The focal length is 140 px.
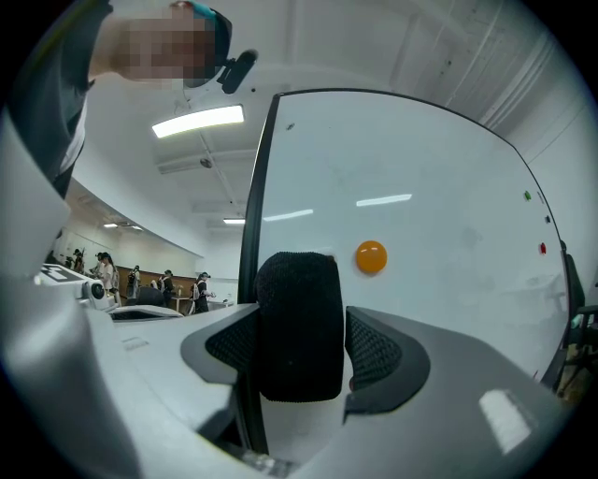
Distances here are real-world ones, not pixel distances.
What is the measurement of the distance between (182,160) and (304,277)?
341.4 cm

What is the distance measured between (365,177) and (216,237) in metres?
5.08

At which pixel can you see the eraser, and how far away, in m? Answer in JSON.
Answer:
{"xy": [299, 317], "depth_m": 0.094}

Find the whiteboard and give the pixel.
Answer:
[440, 168]

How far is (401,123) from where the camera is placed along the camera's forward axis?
199mm

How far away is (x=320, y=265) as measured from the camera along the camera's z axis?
4.10 inches

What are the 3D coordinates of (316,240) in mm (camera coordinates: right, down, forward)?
(15, 4, 139)

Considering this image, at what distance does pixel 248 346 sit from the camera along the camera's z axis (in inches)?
3.23

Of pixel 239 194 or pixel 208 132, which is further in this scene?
pixel 239 194

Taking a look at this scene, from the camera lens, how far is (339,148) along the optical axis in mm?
182

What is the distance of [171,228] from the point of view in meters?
2.75

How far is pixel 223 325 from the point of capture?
68 millimetres

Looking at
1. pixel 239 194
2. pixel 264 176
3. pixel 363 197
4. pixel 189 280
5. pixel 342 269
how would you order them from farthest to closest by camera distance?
pixel 189 280 → pixel 239 194 → pixel 264 176 → pixel 363 197 → pixel 342 269

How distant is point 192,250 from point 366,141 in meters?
4.82

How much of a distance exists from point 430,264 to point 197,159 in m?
3.30

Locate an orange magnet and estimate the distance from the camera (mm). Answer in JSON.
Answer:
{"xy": [370, 257], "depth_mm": 125}

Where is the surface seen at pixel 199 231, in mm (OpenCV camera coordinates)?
(-3217, -178, 3891)

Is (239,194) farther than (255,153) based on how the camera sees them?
Yes

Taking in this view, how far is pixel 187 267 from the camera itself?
384.6 centimetres

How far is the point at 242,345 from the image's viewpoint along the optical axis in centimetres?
7.6
